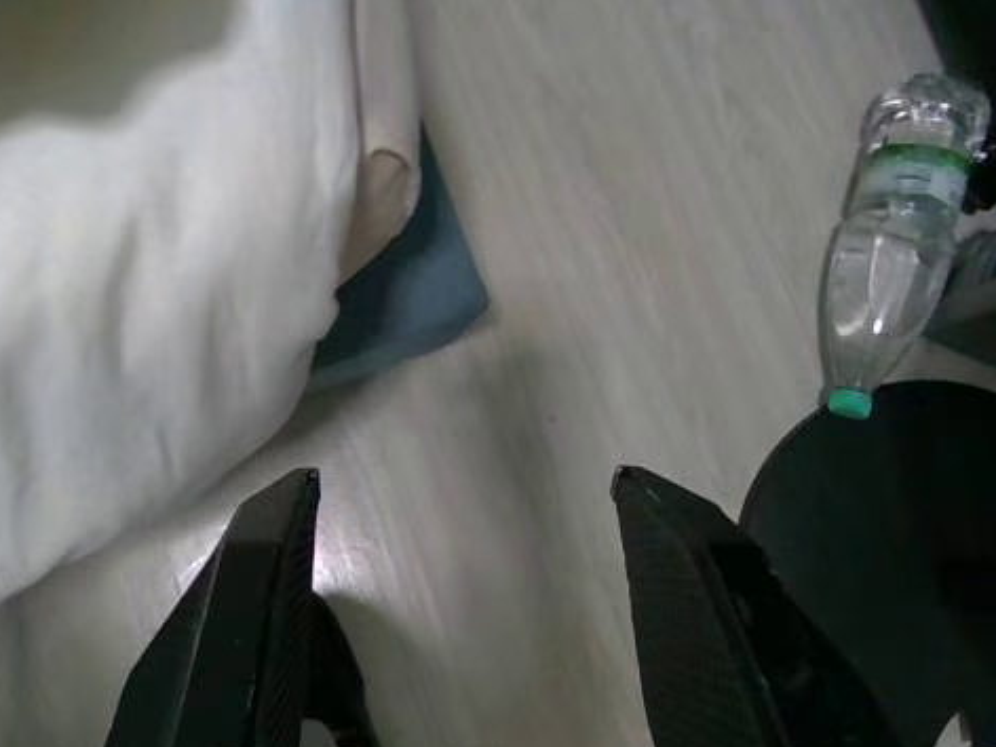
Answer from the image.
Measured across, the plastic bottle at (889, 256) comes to 8 centimetres.
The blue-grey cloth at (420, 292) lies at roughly 44 centimetres from the camera.
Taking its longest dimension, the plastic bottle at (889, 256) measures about 25 centimetres.
